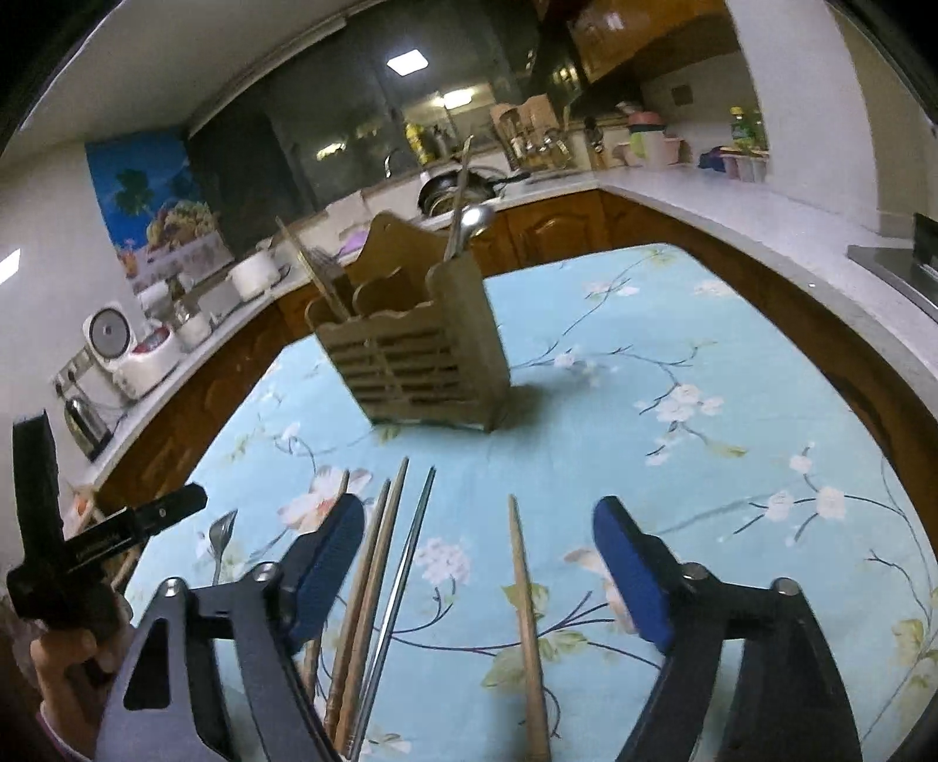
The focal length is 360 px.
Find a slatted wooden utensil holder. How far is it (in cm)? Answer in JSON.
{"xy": [431, 361], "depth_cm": 27.1}
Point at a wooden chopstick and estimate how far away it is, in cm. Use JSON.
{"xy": [526, 604], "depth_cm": 17.3}
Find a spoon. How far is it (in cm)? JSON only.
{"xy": [220, 533], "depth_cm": 29.6}
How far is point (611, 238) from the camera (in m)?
1.15
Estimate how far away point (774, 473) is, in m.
0.17
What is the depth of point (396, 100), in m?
1.40
